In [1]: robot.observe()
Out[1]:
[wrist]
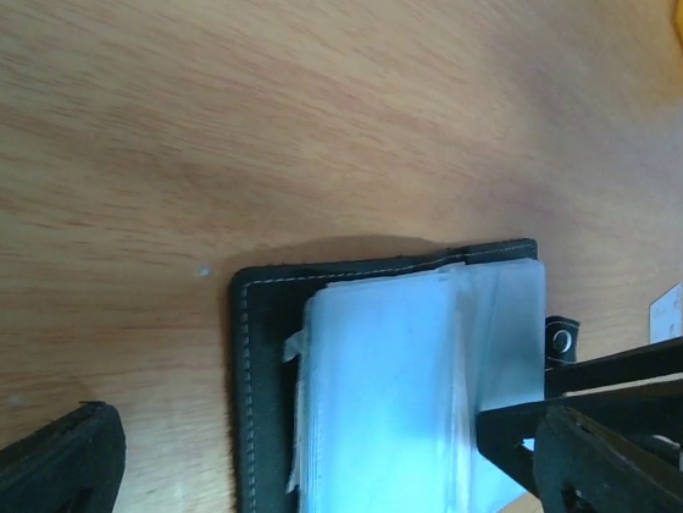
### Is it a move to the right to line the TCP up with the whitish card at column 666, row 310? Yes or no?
Yes.

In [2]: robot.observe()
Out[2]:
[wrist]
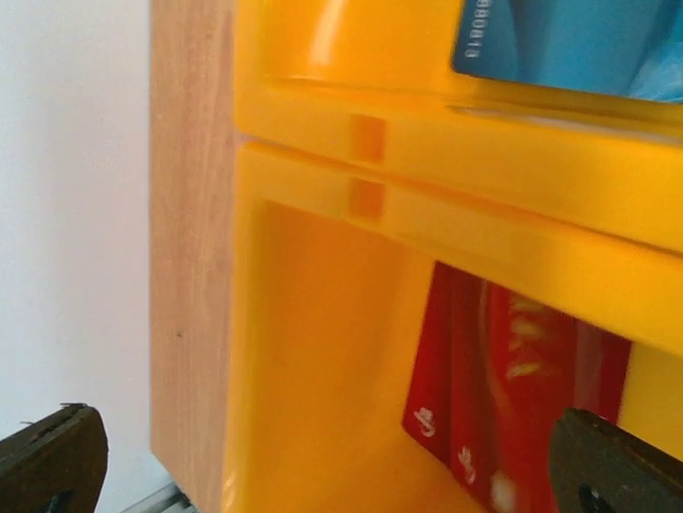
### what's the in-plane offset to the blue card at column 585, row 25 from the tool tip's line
Correction is 5.4 cm to the right and 7.4 cm up.

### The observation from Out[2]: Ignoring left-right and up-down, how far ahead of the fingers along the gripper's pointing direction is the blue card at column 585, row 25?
4.3 cm.

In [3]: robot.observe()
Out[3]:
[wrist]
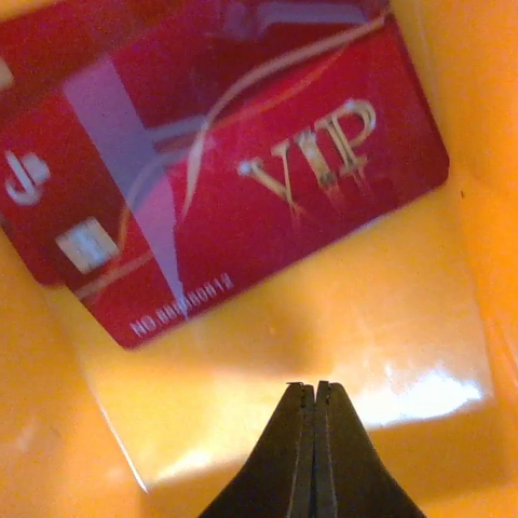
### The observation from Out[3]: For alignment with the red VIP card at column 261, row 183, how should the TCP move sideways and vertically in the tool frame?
Adjust 1.2 cm to the left and 4.6 cm up.

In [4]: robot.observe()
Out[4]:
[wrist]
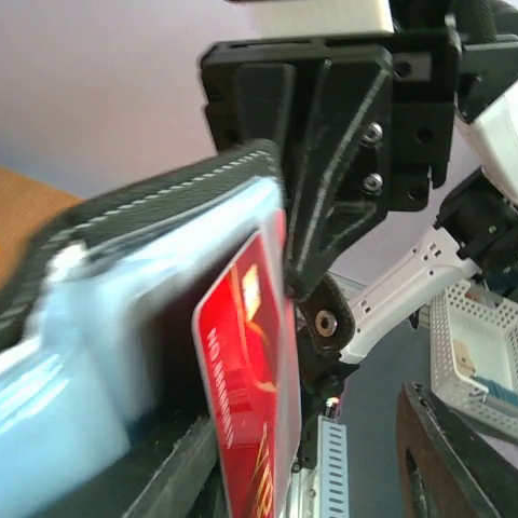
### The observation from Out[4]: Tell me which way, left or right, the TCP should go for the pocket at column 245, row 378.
Left, I think.

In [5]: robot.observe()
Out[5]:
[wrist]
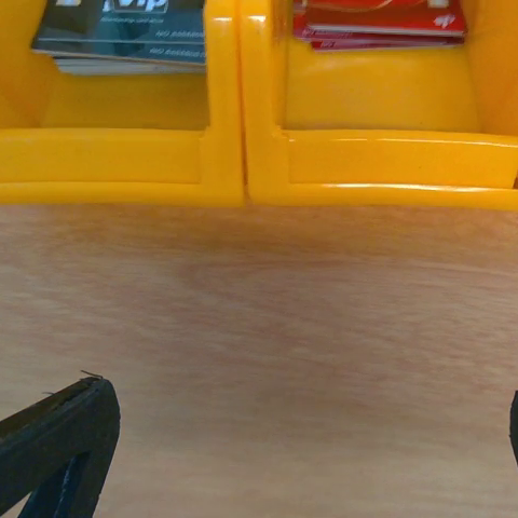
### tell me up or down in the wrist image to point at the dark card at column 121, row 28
Up, in its own frame.

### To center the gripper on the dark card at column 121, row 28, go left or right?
Pretty sure it's left.

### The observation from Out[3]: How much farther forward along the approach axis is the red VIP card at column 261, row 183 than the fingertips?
1.7 cm in the pointing direction.

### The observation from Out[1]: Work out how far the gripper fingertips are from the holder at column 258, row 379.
About 2.9 cm from the holder at column 258, row 379.

